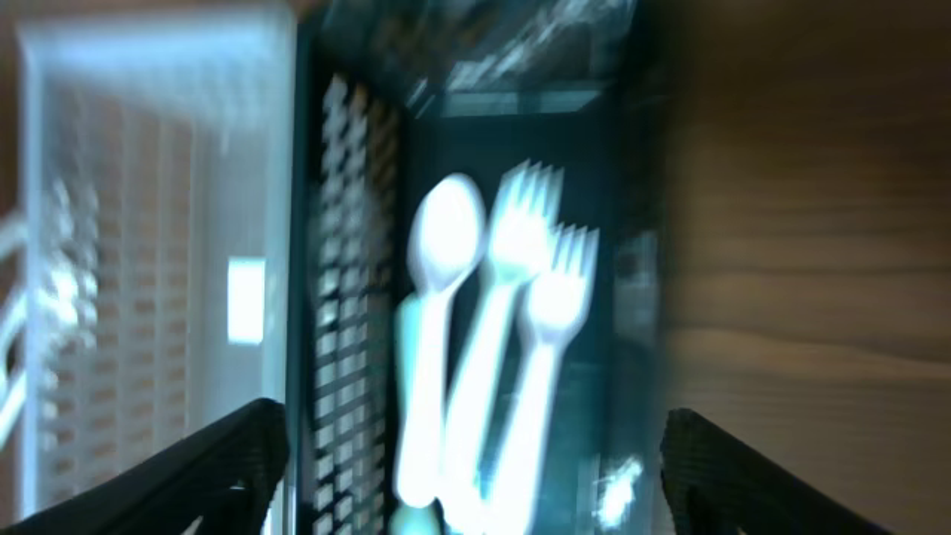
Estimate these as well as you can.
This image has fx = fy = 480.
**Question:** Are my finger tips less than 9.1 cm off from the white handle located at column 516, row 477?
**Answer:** no

